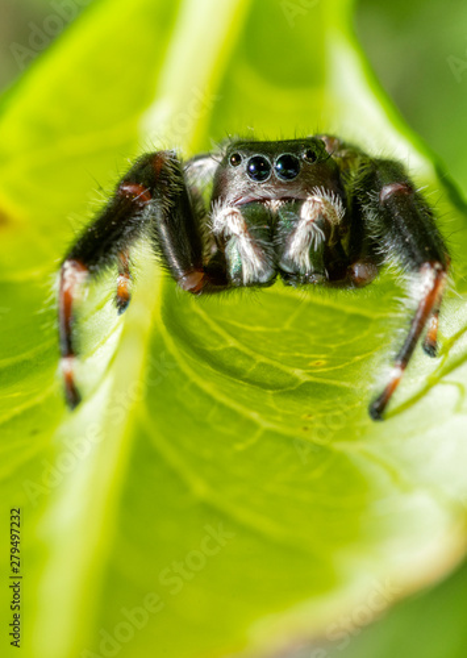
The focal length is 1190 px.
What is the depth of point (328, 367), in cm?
3.5
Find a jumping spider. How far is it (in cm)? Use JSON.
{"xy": [265, 229], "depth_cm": 3.8}
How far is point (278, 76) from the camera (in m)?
0.041
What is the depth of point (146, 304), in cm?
3.5
